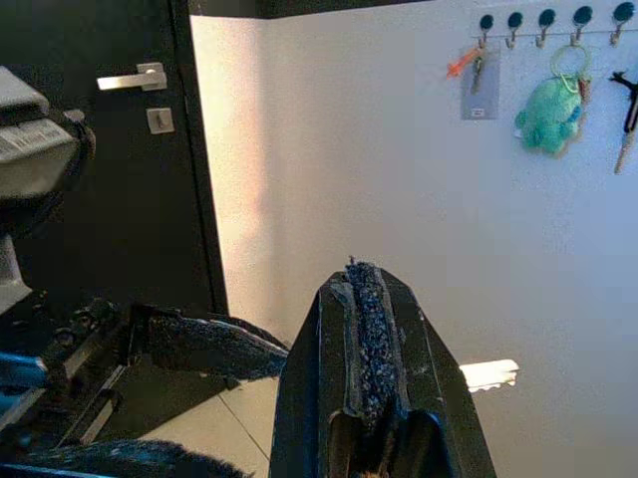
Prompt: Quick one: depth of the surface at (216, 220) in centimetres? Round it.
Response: 95 cm

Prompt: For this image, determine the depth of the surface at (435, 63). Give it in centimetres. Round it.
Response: 61 cm

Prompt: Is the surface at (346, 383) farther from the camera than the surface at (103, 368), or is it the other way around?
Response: the surface at (103, 368)

